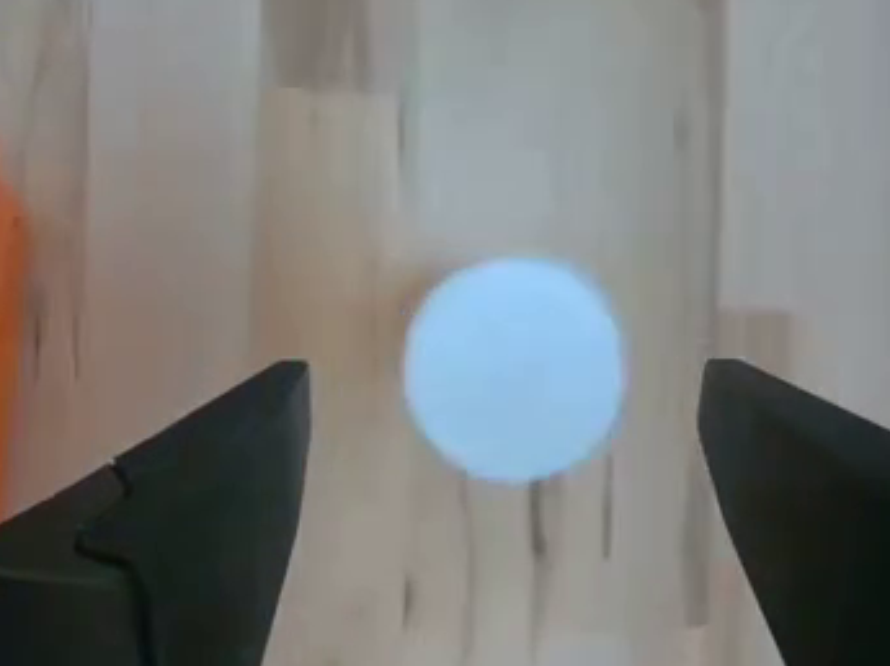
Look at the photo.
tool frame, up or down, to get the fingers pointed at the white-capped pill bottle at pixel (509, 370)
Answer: down
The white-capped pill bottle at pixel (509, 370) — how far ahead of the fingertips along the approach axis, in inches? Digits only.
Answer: 2.0
